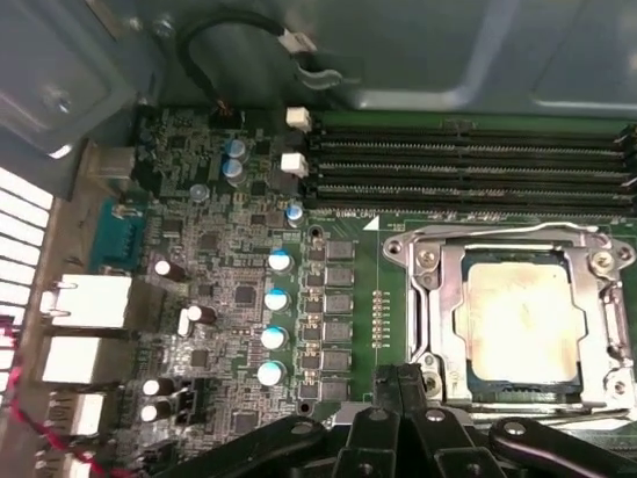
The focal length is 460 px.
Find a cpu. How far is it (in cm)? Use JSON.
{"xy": [518, 323], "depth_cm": 17.0}
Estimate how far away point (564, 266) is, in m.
0.180
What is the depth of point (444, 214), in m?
0.192
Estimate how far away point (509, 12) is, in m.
0.151
